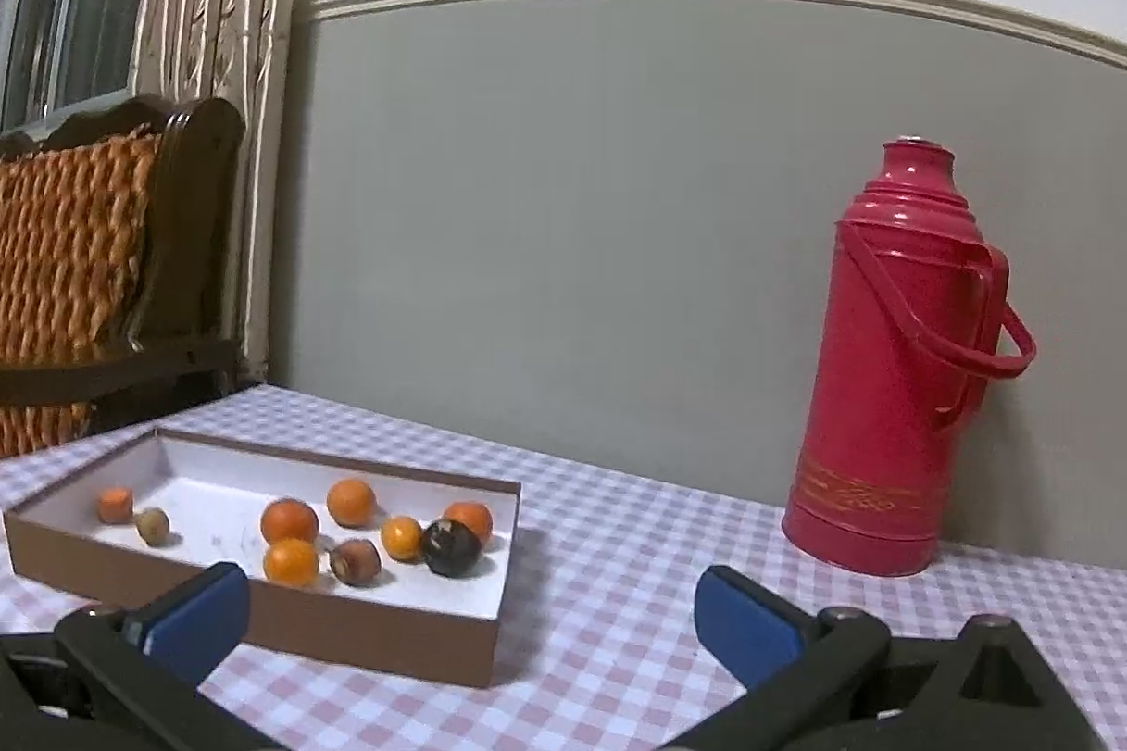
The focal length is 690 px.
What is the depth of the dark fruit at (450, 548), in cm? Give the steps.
Real size ≈ 4.1 cm
Edge pixels: (423, 535), (475, 561)
Size in the image = sqrt((475 - 423)^2 + (561 - 535)^2) = 58 px
Depth = focal length * real size / size in the image = 690 * 4.1 / 58 = 48.8 cm
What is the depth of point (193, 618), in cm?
10.2
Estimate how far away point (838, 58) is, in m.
0.577
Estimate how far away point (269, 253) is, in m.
0.917
